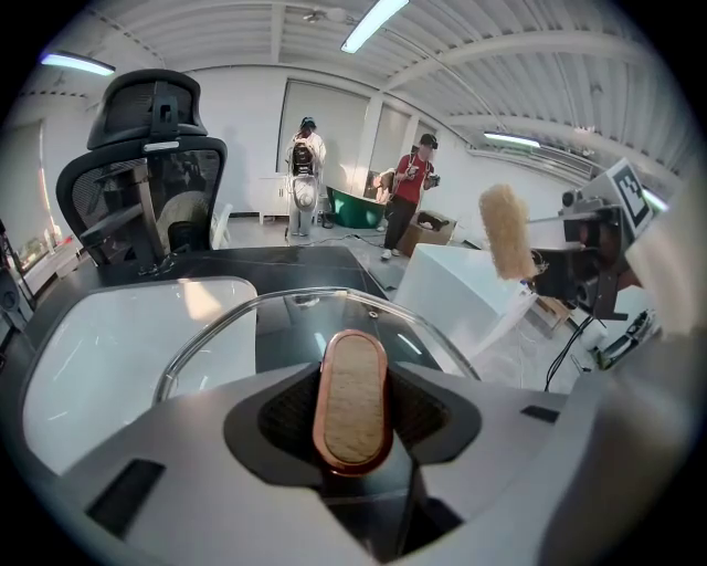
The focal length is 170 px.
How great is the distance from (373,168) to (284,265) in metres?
3.553

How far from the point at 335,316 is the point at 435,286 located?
967 millimetres

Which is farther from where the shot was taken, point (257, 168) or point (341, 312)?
point (257, 168)

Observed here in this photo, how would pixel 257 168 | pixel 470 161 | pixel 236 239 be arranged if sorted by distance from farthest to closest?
pixel 470 161 → pixel 257 168 → pixel 236 239

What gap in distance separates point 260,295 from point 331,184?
10.731ft

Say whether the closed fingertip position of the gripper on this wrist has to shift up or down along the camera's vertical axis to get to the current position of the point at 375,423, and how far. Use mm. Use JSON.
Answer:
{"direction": "down", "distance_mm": 23}

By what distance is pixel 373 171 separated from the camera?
3.042 metres

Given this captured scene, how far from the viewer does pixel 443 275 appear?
935 millimetres

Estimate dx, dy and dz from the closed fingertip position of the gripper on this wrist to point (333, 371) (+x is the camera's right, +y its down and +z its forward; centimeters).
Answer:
(-2.1, 0.4, -1.6)

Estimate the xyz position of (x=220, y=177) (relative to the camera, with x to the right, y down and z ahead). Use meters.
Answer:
(-0.462, -0.352, 0.432)

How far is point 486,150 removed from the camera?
268.6 centimetres

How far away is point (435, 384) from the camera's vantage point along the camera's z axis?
68mm

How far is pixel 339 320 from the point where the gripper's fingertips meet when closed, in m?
0.094

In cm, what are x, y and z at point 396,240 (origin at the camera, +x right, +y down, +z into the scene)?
(58.4, -53.3, 222.9)

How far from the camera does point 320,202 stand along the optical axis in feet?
8.798

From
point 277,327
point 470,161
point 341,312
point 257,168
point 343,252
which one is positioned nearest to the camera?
point 277,327

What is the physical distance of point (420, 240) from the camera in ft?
7.033

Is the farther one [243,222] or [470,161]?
[470,161]

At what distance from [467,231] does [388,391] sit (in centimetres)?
479.1

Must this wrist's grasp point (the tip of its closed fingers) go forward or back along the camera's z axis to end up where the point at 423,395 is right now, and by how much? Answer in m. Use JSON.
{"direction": "back", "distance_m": 0.045}

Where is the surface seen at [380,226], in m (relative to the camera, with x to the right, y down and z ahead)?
(0.539, -1.065, 3.238)

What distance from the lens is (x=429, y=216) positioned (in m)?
2.233

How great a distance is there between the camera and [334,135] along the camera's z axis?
7.896 feet

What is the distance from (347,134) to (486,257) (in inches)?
118.55

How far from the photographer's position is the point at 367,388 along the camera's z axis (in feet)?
0.284

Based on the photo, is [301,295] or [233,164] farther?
[233,164]

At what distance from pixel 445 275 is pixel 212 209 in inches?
46.42
